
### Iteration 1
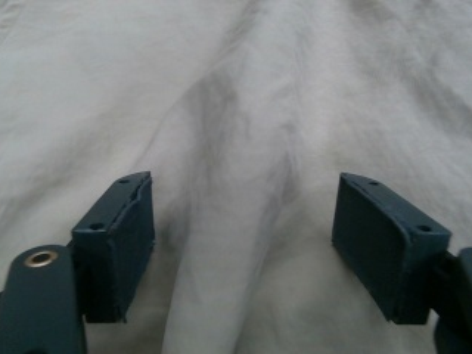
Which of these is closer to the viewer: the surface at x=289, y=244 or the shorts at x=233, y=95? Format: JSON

{"answer": "surface at x=289, y=244"}

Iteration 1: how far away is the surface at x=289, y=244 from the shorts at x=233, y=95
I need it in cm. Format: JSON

{"answer_cm": 6.5}

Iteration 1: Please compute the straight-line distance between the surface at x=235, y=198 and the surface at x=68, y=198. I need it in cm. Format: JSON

{"answer_cm": 5.3}


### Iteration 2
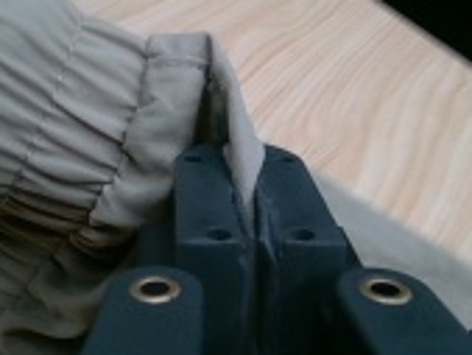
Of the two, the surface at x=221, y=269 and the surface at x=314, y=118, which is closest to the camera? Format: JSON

{"answer": "surface at x=221, y=269"}

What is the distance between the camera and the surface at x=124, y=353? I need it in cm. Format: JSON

{"answer_cm": 6.1}

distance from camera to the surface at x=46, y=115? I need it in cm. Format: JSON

{"answer_cm": 9.6}

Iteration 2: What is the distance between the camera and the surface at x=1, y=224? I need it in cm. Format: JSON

{"answer_cm": 10.6}


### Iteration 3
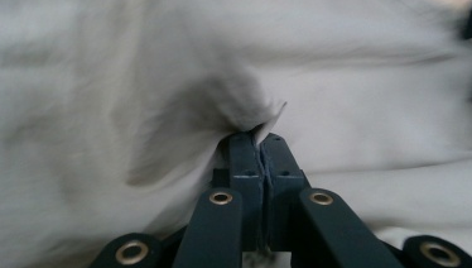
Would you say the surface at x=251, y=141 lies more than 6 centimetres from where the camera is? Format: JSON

{"answer": true}


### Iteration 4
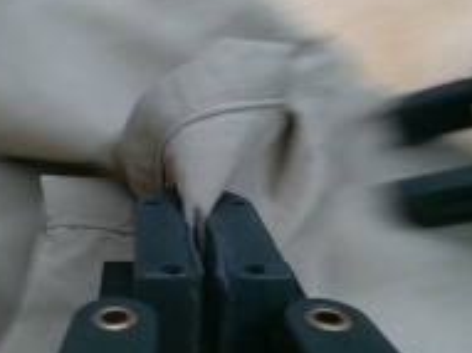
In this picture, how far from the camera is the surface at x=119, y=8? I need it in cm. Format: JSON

{"answer_cm": 26.1}


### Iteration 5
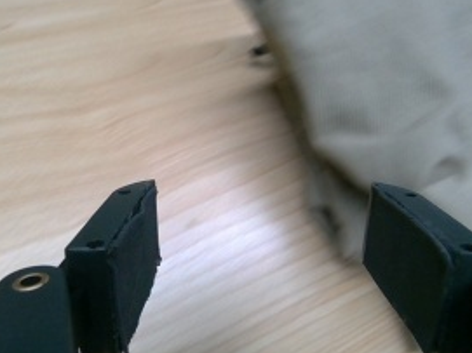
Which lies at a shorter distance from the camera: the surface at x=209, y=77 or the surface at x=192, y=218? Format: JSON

{"answer": "surface at x=192, y=218"}

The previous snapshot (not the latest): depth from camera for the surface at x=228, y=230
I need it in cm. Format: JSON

{"answer_cm": 10.0}

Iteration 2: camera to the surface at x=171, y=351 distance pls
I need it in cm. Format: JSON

{"answer_cm": 6.2}

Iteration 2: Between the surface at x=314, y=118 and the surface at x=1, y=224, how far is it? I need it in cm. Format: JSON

{"answer_cm": 28.5}

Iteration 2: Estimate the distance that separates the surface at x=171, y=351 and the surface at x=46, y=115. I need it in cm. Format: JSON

{"answer_cm": 5.0}

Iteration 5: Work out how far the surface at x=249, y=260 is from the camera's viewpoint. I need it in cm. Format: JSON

{"answer_cm": 15.6}

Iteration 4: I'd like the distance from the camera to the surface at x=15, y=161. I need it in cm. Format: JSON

{"answer_cm": 20.8}

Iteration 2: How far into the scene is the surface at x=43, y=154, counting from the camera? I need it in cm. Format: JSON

{"answer_cm": 9.6}

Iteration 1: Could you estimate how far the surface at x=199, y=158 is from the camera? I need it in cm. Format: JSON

{"answer_cm": 11.3}

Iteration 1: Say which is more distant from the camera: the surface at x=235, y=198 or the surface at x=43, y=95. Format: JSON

{"answer": "surface at x=43, y=95"}

